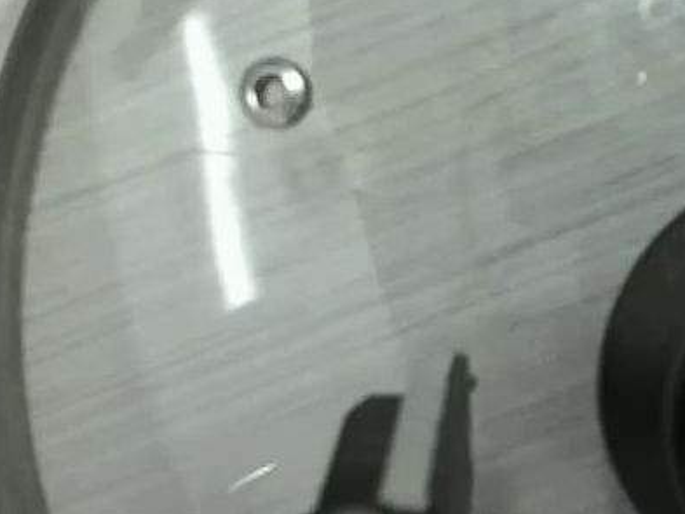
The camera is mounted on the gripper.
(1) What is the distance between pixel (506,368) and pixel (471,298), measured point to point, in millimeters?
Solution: 13mm
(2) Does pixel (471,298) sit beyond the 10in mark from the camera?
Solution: No
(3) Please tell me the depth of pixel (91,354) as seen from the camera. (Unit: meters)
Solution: 0.221m
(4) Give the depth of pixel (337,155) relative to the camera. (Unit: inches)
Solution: 8.3in
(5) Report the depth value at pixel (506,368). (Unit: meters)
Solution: 0.209m
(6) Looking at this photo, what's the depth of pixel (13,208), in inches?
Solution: 8.6in
